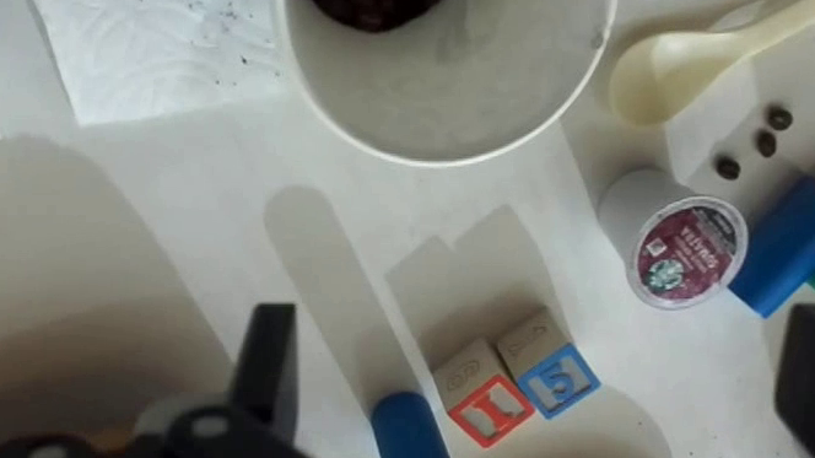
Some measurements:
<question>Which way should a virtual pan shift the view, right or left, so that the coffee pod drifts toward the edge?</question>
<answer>Left</answer>
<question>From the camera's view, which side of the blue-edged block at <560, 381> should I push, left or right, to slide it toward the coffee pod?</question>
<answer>Left</answer>
